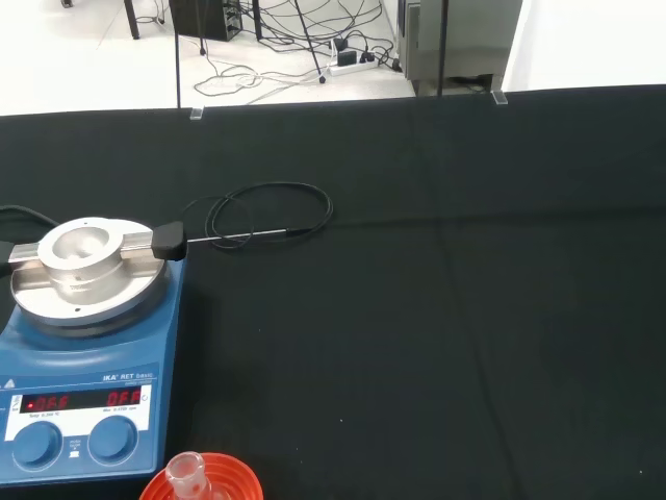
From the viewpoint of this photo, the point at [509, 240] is 775 mm away.
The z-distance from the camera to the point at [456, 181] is 870 mm.
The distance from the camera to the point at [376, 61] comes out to 2559 mm.
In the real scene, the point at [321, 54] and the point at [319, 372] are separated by 2219 mm, point to point.
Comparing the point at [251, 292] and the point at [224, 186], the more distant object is the point at [224, 186].
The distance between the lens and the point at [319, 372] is 625 mm.
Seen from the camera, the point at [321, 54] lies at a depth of 2638 mm.
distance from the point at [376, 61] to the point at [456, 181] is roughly 1815 mm
